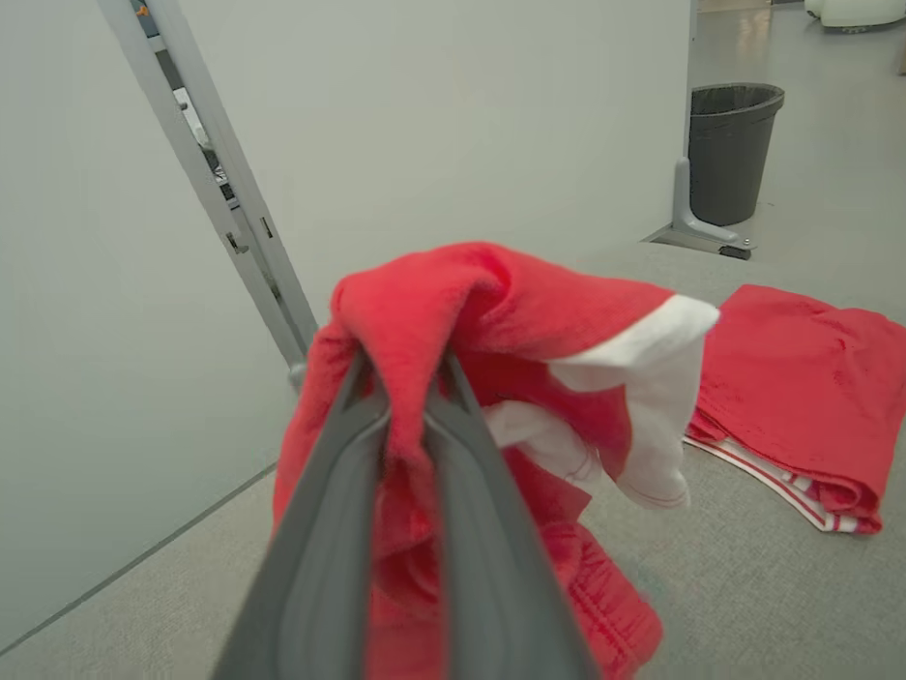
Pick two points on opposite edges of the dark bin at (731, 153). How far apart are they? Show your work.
Actual size ≈ 18.8 cm
Endpoints: (689, 151), (766, 156)
Size in pixels = √((766 - 689)² + (156 - 151)²) = 77 px
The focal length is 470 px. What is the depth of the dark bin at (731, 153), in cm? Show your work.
Distance from the camera = focal length × actual size / size in pixels = 470 × 18.8 / 77 = 114.8 cm
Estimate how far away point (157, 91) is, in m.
0.588
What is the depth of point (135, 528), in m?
0.774
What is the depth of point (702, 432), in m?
0.361
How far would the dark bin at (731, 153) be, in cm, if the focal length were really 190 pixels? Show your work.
Distance from the camera = focal length × actual size / size in pixels = 190 × 18.8 / 77 = 46.4 cm
